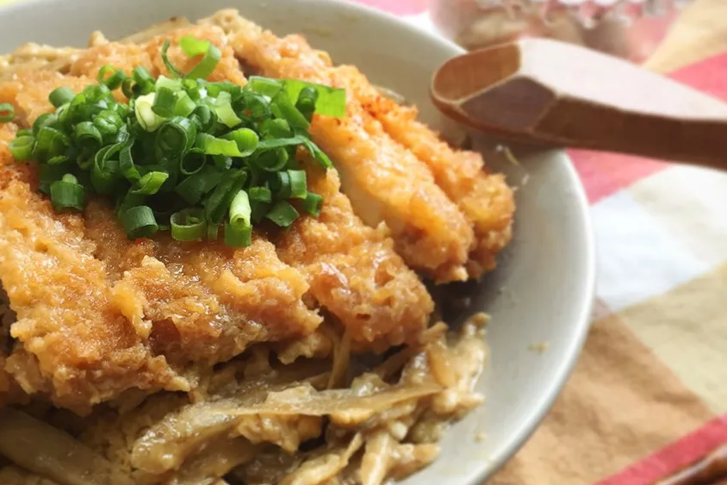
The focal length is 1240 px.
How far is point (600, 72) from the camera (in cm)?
32.3
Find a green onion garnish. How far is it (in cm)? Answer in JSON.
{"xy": [177, 146], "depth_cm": 27.4}
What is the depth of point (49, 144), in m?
0.278
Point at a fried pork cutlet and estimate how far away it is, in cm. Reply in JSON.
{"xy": [254, 274], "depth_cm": 26.4}
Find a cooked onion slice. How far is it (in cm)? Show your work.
Pixel: (273, 405)
Endpoints: (136, 444), (438, 387)
Apparent size = √((438 − 136)² + (444 − 387)²) = 307 px
Actual size ≈ 6.5 cm
Distance = focal length × actual size ÷ apparent size = 1240 × 6.5 ÷ 307 = 26.3 cm
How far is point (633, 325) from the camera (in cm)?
33.9
